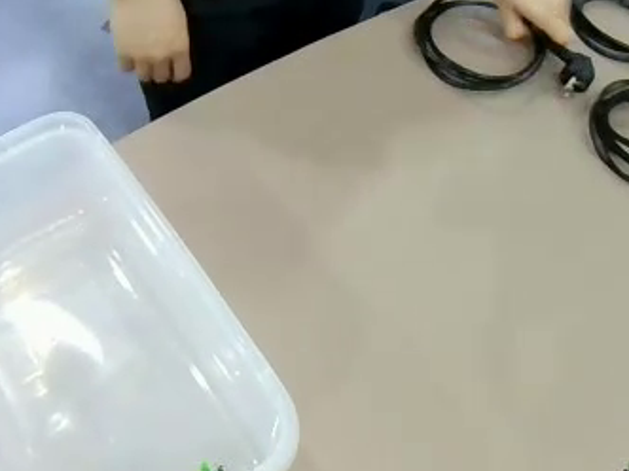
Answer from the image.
The distance from the surface at (x=353, y=171) to the surface at (x=546, y=362) is twenty-five centimetres.
The surface at (x=165, y=347) sits fifty-three centimetres from the camera.
From the lens, the surface at (x=603, y=405) is about fifty-two centimetres away.
The z-distance from the camera to the surface at (x=546, y=362) is fifty-four centimetres.
